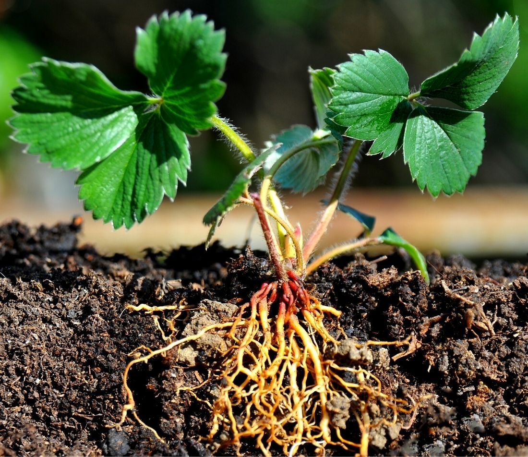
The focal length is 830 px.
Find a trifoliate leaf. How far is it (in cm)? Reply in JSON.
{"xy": [123, 119], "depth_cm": 30.4}
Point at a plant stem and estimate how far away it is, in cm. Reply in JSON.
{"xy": [331, 204], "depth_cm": 33.5}
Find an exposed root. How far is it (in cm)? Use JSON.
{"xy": [289, 377], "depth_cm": 29.8}
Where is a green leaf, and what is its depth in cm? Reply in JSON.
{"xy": [72, 114], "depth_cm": 29.7}
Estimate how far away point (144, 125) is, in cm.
30.6
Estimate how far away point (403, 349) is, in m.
0.298
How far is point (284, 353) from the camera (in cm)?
29.6
